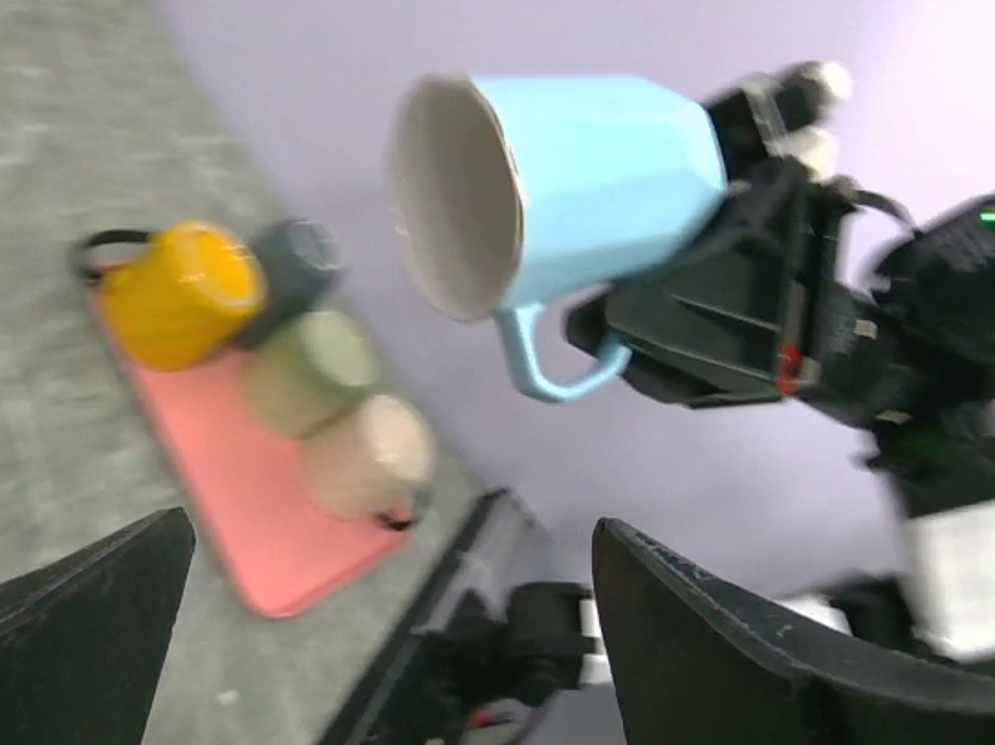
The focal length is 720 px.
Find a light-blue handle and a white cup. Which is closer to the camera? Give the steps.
Light-blue handle: pixel (517, 321), depth ≈ 24.1 cm
White cup: pixel (367, 462), depth ≈ 58.8 cm
Comparison: 24.1 < 58.8
Closer to the camera: light-blue handle
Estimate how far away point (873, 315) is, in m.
0.323
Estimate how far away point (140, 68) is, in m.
0.709
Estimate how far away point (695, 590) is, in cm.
10.0
